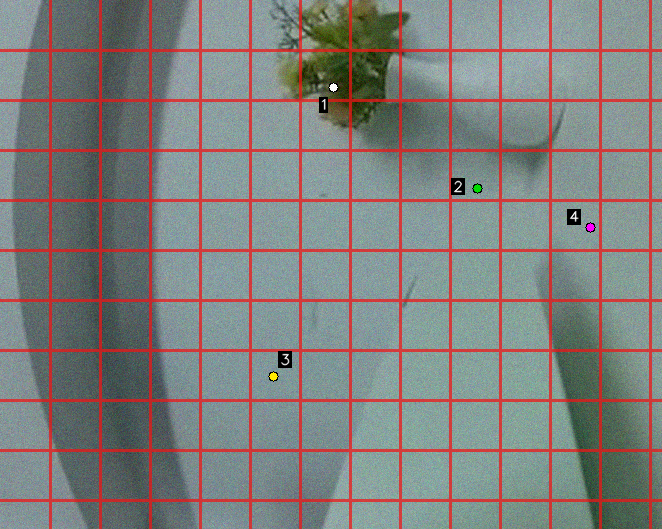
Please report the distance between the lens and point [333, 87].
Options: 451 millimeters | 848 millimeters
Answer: 451 millimeters
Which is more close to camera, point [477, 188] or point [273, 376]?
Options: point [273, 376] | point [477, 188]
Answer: point [477, 188]
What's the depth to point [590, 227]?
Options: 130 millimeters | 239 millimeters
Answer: 239 millimeters
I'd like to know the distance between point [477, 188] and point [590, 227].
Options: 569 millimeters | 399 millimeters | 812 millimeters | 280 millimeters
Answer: 280 millimeters
